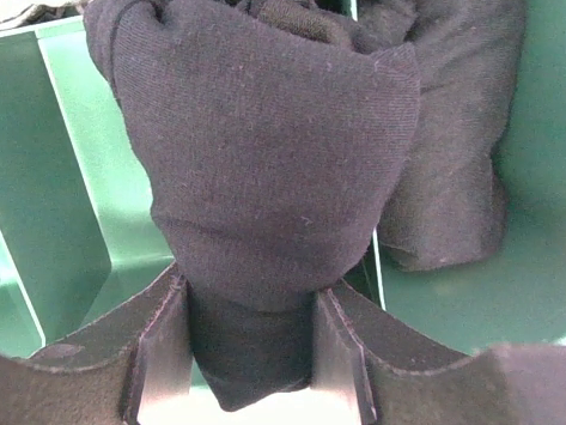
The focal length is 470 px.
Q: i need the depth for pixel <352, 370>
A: Roughly 0.067 m
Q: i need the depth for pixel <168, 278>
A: Roughly 0.116 m
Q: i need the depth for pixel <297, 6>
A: Roughly 0.098 m
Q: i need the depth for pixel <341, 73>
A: Roughly 0.088 m
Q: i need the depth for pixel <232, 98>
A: Roughly 0.087 m
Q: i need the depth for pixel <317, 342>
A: Roughly 0.104 m
